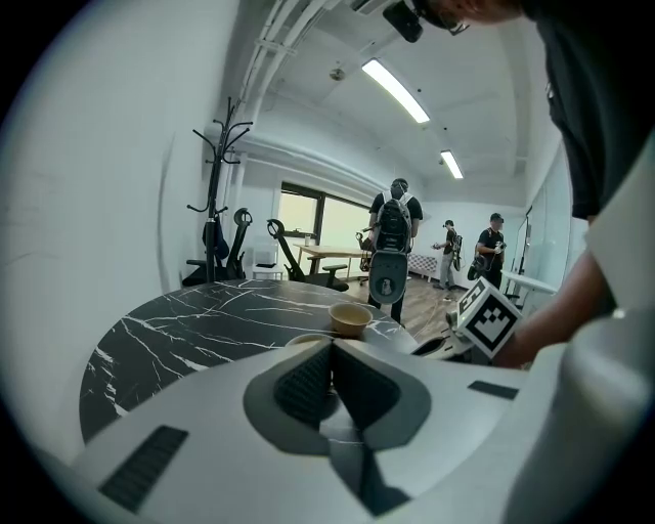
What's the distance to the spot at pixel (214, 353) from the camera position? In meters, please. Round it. Its depth is about 0.23 meters.
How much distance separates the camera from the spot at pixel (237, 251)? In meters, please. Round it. 1.39 meters or so.
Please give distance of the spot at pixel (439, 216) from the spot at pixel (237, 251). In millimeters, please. Roughly 5062 millimeters in a straight line.
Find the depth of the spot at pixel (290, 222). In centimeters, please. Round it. Close to 279 centimeters.
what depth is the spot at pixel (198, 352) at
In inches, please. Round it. The spot at pixel (198, 352) sits about 9 inches away.
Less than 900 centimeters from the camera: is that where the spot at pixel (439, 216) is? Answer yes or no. yes
